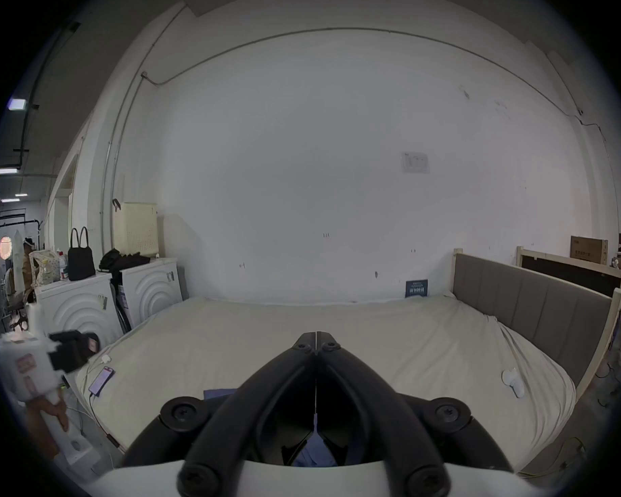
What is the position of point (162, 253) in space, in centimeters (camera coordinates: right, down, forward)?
(-146.3, 4.1, 154.3)

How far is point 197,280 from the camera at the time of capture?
4.898 feet

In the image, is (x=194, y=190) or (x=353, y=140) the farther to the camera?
(x=194, y=190)

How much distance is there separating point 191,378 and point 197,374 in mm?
29

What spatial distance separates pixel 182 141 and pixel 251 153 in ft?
2.85

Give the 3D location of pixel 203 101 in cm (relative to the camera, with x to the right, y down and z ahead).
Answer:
(-107.2, -147.2, 135.4)

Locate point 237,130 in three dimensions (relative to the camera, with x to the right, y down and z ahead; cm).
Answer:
(-60.7, -98.0, 132.8)

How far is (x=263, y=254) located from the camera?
1375mm

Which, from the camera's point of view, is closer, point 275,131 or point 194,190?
point 275,131

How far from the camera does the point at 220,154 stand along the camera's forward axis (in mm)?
1367

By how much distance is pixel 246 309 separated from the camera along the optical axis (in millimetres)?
1162

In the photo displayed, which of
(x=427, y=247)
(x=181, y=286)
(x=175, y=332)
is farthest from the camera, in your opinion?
(x=181, y=286)

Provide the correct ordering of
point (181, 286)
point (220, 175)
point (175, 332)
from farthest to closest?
point (181, 286) > point (220, 175) > point (175, 332)

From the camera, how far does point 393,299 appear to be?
1.22 meters

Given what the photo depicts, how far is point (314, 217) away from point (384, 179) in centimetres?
56.1

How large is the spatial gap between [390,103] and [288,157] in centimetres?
94.1

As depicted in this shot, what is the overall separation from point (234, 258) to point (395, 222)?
3.974 feet

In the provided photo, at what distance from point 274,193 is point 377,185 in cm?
72.9

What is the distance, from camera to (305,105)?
48.73 inches

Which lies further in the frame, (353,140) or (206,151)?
(206,151)

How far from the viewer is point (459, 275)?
40.35 inches

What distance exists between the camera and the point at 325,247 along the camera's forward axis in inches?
51.56

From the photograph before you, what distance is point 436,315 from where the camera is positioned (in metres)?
0.86
